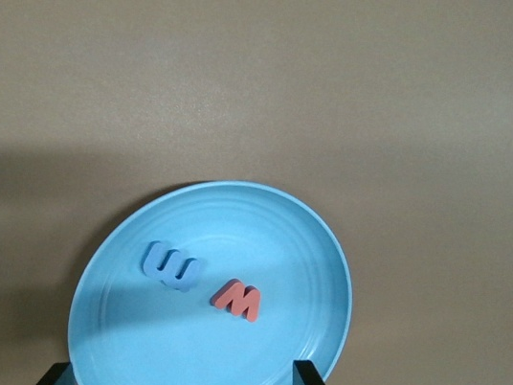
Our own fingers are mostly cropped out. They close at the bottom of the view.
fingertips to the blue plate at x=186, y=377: 11.8 cm
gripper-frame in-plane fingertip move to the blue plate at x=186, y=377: left 0.5 cm / down 6.0 cm
